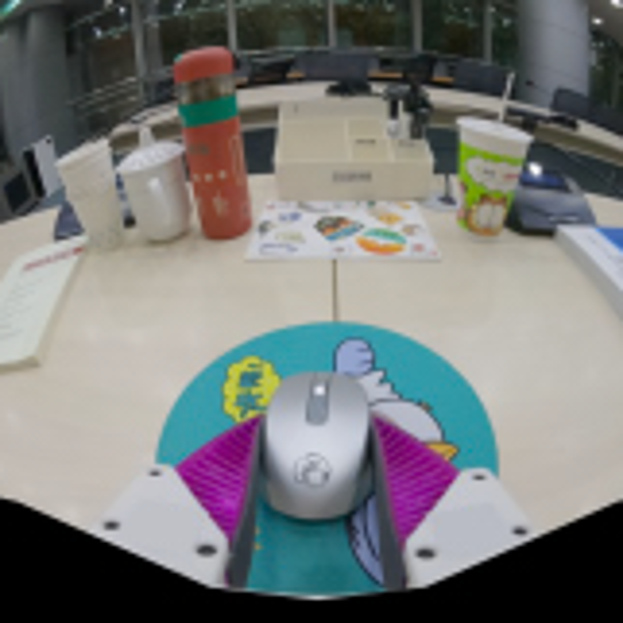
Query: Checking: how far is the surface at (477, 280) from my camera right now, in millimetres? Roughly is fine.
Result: 312
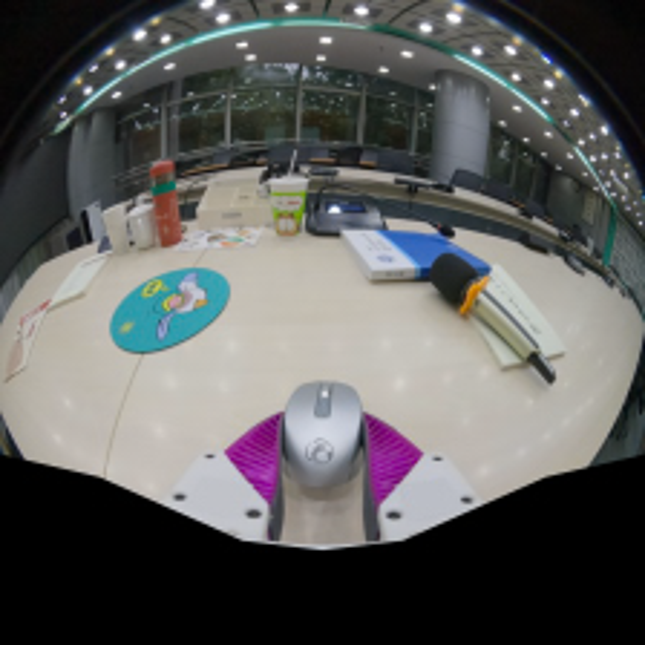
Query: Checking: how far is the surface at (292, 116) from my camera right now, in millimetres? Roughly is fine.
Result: 3595
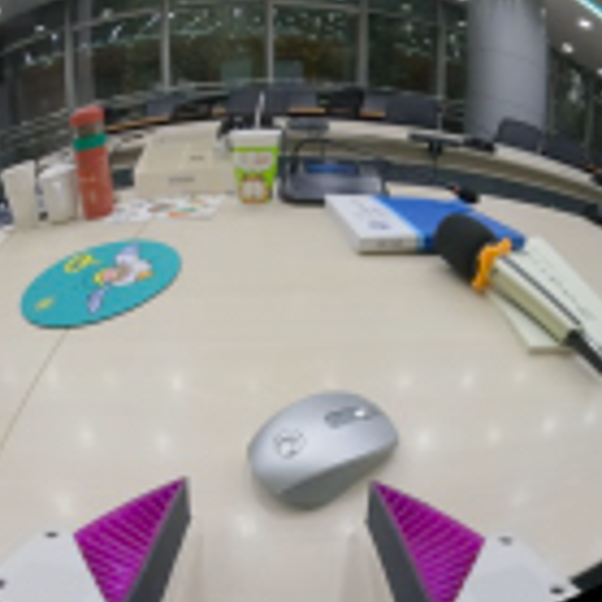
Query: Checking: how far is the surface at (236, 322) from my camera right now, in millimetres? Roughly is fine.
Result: 361
